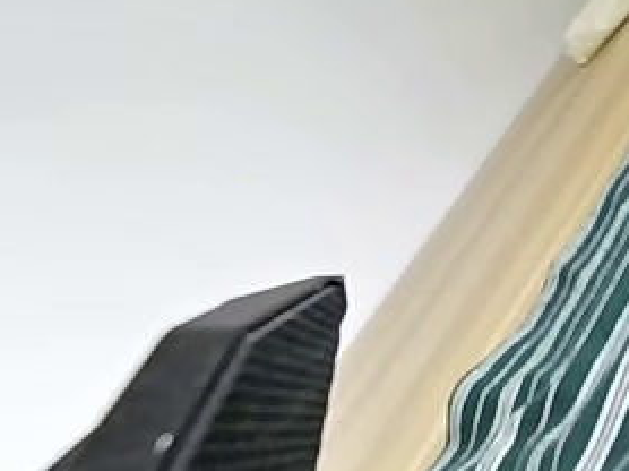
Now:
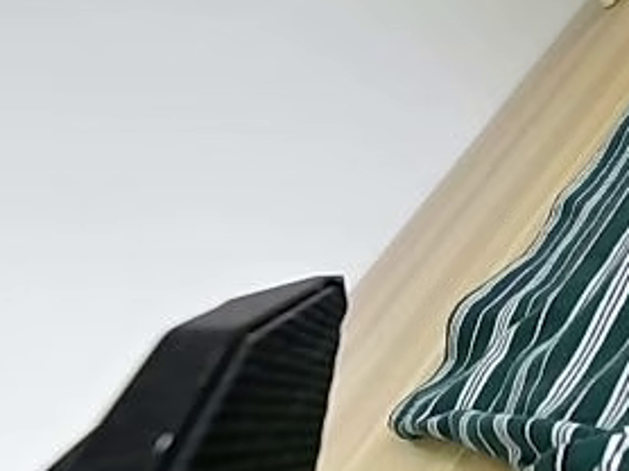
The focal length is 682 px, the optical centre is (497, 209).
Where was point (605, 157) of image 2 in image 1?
[596, 223]
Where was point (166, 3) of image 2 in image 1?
[142, 85]
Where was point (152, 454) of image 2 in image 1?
on the gripper
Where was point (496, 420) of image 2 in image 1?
out of view
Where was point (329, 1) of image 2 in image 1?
[306, 74]
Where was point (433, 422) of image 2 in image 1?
out of view
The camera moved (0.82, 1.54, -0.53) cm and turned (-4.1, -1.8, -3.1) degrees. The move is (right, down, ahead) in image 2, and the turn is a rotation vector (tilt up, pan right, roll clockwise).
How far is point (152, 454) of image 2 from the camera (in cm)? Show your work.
Match in image 1: it moves with the camera, so can't triangulate
Estimated depth ≈ 5.9 cm
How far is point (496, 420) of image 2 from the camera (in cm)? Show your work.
Match in image 1: out of view, so can't triangulate
Estimated depth ≈ 25.5 cm
